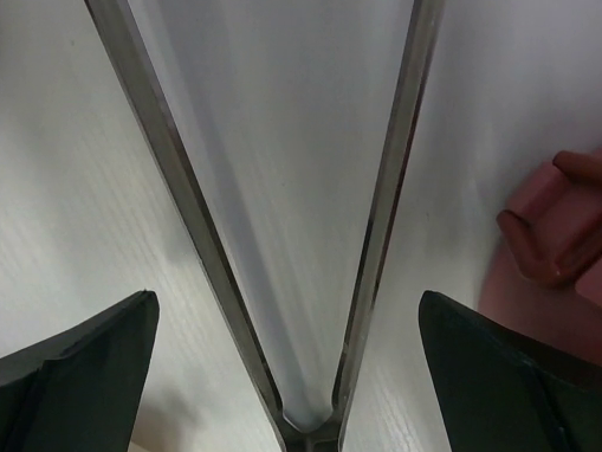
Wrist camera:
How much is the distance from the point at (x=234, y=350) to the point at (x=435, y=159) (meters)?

Measured in 3D, the distance from the point at (x=234, y=350) to the point at (x=435, y=159) is 0.10 meters.

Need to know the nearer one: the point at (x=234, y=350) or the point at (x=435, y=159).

Of the point at (x=435, y=159) and the point at (x=234, y=350), the one nearer the lens is the point at (x=435, y=159).

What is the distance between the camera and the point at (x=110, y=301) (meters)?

The distance from the camera to the point at (x=110, y=301) is 0.17 meters.

